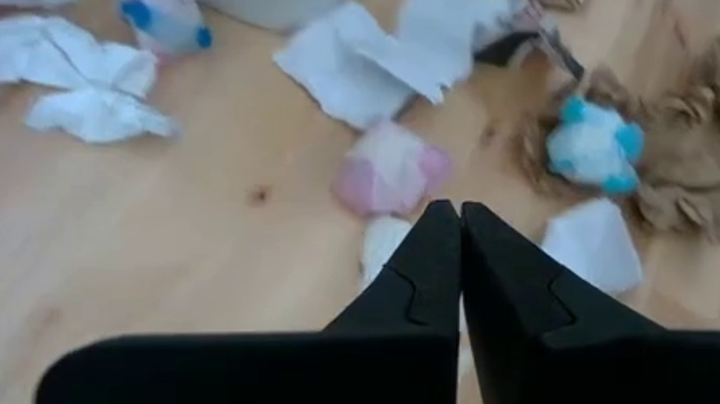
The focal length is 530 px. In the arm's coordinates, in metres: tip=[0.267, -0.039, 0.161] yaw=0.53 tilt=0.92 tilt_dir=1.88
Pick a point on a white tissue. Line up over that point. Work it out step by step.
White tissue: pixel (26, 49)
Going straight down, the gripper lands at: (337, 353)
Offset right in the picture: about -0.179 m
Offset up in the picture: about 0.142 m
Picture right, in the arm's axes = (cos(yaw), sin(yaw)) = (cos(0.53), sin(0.53)) = (0.863, 0.506)
Picture up, in the arm's axes = (-sin(yaw), cos(yaw)) = (-0.506, 0.863)
Move = offset right * picture right + offset up * picture up = -0.179 * (0.863, 0.506) + 0.142 * (-0.506, 0.863) = (-0.226, 0.032) m
Target = tip + move = (0.267, -0.039) + (-0.226, 0.032) = (0.041, -0.007) m
Distance to move = sqrt((-0.226)^2 + 0.032^2) = 0.228 m
Already lined up (within 0.02 m)? 0.228 >= 0.02, so no
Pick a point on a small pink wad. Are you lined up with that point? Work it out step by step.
Small pink wad: pixel (397, 170)
Going straight down, the gripper lands at: (337, 353)
Offset right in the picture: about 0.019 m
Offset up in the picture: about 0.085 m
Picture right, in the arm's axes = (cos(yaw), sin(yaw)) = (cos(0.53), sin(0.53)) = (0.863, 0.506)
Picture up, in the arm's axes = (-sin(yaw), cos(yaw)) = (-0.506, 0.863)
Move = offset right * picture right + offset up * picture up = 0.019 * (0.863, 0.506) + 0.085 * (-0.506, 0.863) = (-0.027, 0.083) m
Target = tip + move = (0.267, -0.039) + (-0.027, 0.083) = (0.240, 0.044) m
Distance to move = sqrt((-0.027)^2 + 0.083^2) = 0.087 m
Lined up (within 0.02 m)? 0.087 >= 0.02, so no
